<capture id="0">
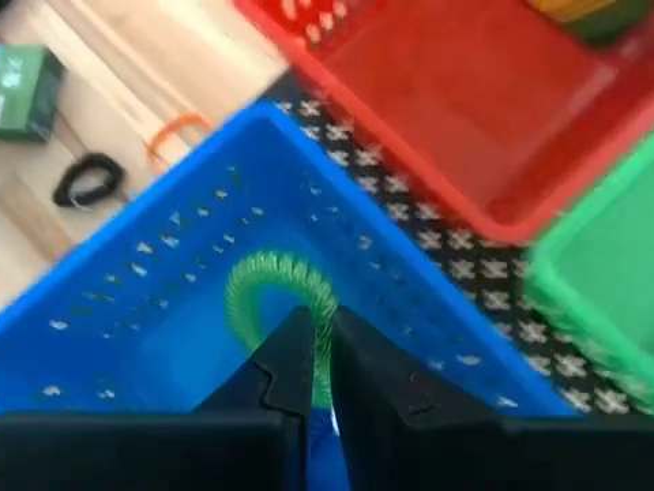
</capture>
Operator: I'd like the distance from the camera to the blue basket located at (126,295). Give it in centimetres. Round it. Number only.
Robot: 14
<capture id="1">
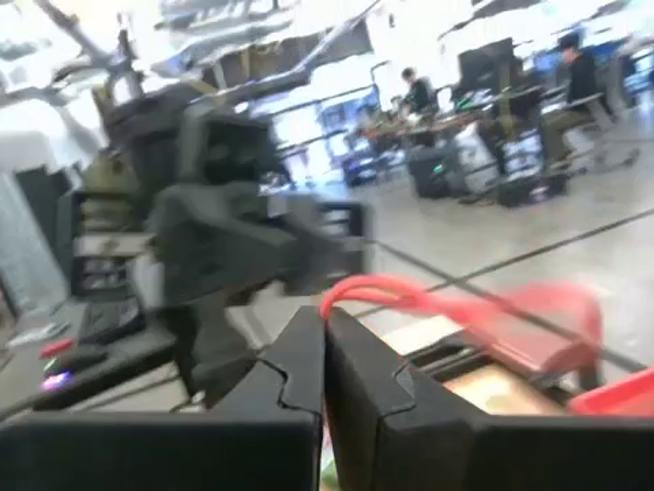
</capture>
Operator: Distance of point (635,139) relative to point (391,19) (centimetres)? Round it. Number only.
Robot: 284
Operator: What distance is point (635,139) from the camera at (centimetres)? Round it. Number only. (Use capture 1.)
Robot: 486
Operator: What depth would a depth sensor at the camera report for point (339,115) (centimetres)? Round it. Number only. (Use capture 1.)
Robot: 515
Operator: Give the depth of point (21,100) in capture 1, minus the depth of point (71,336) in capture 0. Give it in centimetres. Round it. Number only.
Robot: 391
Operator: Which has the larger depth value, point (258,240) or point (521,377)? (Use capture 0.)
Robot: point (258,240)
